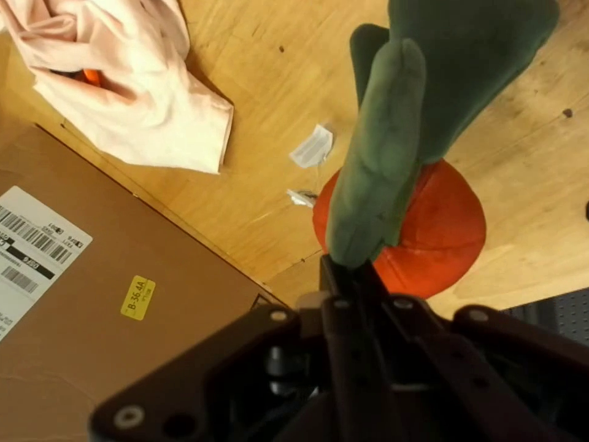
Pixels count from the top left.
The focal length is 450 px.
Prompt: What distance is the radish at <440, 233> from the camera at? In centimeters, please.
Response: 18.5 cm or so.

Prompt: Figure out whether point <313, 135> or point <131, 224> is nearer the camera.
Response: I'd say point <313, 135>.

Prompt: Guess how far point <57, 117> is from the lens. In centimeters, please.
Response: About 50.3 cm.

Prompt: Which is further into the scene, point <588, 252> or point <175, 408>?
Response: I'd go with point <588, 252>.

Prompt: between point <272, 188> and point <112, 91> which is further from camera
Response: It would be point <272, 188>.

